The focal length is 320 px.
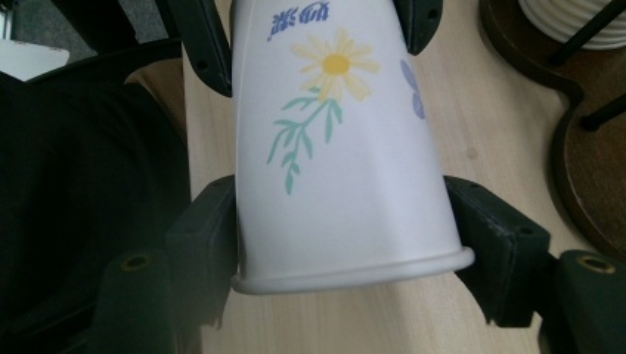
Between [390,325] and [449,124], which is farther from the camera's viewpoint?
[449,124]

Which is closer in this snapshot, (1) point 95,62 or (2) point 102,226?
(2) point 102,226

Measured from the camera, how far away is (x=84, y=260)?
7.78 inches

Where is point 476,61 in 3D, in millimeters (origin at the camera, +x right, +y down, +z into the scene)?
(93, -66, 181)

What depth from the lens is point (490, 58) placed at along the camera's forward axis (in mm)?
180

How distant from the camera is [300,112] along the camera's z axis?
6.2 cm

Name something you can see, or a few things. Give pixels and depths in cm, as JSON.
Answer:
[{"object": "cup", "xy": [335, 148], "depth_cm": 5.9}]

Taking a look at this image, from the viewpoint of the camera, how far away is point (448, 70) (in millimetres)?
180

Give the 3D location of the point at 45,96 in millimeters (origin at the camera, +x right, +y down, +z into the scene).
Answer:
(-197, -60, 234)

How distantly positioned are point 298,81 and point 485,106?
0.146m

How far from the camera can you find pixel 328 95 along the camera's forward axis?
0.203ft

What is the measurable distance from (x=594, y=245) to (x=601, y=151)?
4.5 centimetres

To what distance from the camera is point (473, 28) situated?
187mm

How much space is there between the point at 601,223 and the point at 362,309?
113mm

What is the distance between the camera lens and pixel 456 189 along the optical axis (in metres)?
0.081

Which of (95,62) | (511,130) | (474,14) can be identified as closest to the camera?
(511,130)

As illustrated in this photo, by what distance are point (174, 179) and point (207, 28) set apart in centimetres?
18.2

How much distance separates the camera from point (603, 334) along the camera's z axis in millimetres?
47
